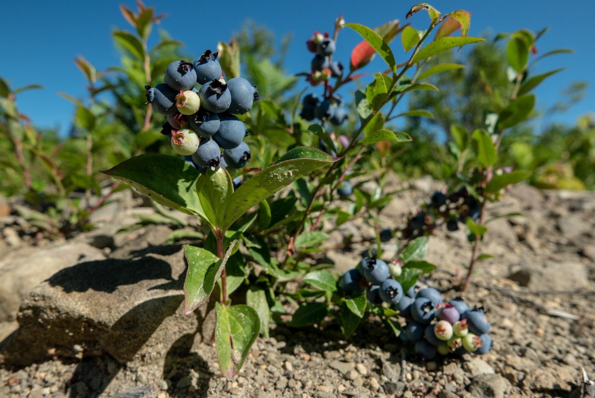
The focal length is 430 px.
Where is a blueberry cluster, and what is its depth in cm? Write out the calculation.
Location: (205, 112)
Edge pixels: (176, 61), (237, 168)
Size in the image = √((237 - 176)² + (168 - 61)²) = 123 px
Physical size ≈ 2.8 cm
Depth = focal length · physical size / size in the image = 430 · 2.8 / 123 = 9.8 cm
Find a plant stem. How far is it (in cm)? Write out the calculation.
Location: (223, 272)
Edge pixels: (219, 231), (225, 301)
Size in the image = √((225 - 219)² + (301 - 231)²) = 70 px
Physical size ≈ 2.0 cm
Depth = focal length · physical size / size in the image = 430 · 2.0 / 70 = 12.3 cm
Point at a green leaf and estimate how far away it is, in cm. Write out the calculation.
Location: (274, 180)
Edge pixels: (223, 217), (322, 151)
Size in the image = √((322 - 223)² + (217 - 151)²) = 119 px
Physical size ≈ 2.9 cm
Depth = focal length · physical size / size in the image = 430 · 2.9 / 119 = 10.5 cm
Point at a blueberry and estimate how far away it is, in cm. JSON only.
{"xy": [241, 95], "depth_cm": 10.1}
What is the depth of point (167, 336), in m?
0.146
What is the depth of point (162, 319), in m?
0.143
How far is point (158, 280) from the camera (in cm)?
14.9
